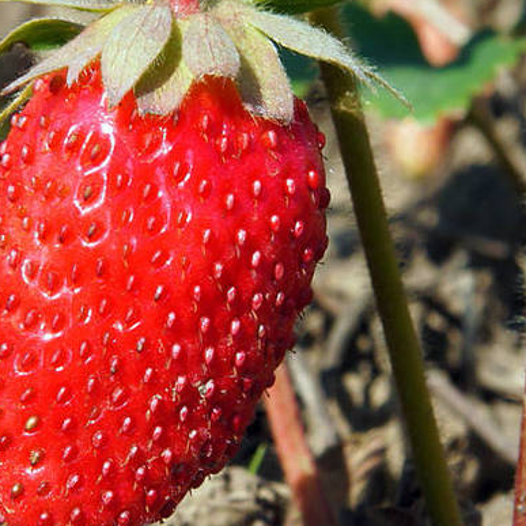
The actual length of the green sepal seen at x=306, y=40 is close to 0.017 m.
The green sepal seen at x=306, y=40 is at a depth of 0.196 m.
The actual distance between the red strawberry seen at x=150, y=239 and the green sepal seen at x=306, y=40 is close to 0.023 m.
